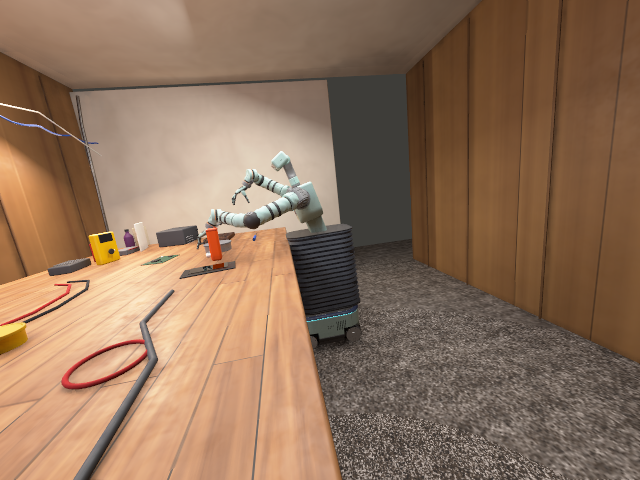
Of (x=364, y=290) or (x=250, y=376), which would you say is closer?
(x=250, y=376)

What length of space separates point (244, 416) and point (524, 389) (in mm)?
1485

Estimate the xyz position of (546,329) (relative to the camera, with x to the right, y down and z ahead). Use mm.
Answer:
(1508, 596, 1646)

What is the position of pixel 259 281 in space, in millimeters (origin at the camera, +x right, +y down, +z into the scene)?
(-232, 159, 947)

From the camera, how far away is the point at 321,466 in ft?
0.939

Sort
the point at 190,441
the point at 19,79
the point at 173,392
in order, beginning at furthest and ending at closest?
the point at 19,79, the point at 173,392, the point at 190,441

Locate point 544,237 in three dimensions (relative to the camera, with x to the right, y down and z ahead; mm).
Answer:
(1504, -17, 1657)

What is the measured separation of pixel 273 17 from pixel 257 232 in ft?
5.461

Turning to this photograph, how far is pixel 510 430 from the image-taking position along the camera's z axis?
1.033m

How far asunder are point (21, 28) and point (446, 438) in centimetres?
344.8

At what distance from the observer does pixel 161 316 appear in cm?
73.5

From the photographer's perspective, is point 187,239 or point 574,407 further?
point 187,239

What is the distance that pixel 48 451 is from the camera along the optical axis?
1.126 feet

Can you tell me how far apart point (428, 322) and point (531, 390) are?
711mm

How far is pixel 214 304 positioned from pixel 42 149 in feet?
8.504

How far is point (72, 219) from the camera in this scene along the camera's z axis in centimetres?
229.3

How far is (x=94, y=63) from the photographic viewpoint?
213.3 cm

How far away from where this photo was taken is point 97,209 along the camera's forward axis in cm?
262.4

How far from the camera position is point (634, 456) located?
89.6 centimetres

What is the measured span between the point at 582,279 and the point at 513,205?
2.083ft

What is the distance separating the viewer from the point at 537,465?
901 mm

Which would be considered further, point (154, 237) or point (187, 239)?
point (154, 237)

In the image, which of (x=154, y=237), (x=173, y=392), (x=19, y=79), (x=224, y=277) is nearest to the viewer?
(x=173, y=392)
